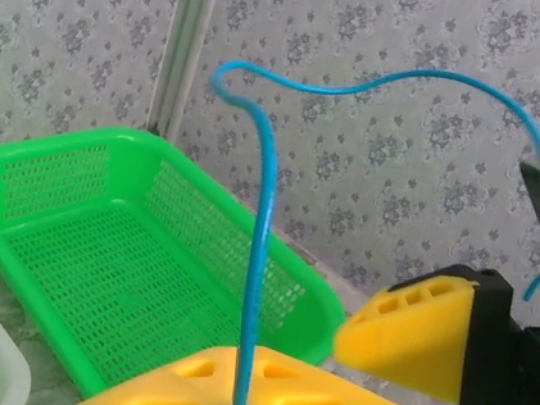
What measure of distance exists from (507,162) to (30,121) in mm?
613

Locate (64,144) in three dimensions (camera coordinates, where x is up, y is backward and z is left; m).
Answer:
(0.067, -0.559, 0.236)

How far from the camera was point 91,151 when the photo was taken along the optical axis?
592mm

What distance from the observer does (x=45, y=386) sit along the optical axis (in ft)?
1.418

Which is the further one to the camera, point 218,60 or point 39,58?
point 218,60

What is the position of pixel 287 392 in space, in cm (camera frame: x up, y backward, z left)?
(-2.8, -7.4, -0.2)

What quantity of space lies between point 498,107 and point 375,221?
22.2 centimetres

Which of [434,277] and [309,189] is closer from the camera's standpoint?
[434,277]

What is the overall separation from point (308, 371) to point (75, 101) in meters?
0.712

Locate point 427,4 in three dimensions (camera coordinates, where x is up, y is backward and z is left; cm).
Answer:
(23.6, -60.6, -18.7)

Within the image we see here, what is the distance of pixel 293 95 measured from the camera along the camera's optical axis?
74.2 centimetres

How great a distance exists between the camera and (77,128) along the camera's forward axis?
0.743 m

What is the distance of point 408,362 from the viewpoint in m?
0.226

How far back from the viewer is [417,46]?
24.68 inches

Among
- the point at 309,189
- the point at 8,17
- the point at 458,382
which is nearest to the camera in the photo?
the point at 458,382

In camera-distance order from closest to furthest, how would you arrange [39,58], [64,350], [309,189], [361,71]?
[64,350] < [39,58] < [361,71] < [309,189]

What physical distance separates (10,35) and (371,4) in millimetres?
444

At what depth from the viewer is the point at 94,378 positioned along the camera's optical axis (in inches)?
13.82

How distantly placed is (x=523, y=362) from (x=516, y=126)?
440mm

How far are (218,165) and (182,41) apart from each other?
21.4 centimetres

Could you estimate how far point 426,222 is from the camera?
688mm

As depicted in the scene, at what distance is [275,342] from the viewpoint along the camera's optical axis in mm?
550

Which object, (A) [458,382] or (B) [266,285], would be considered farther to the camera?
(B) [266,285]
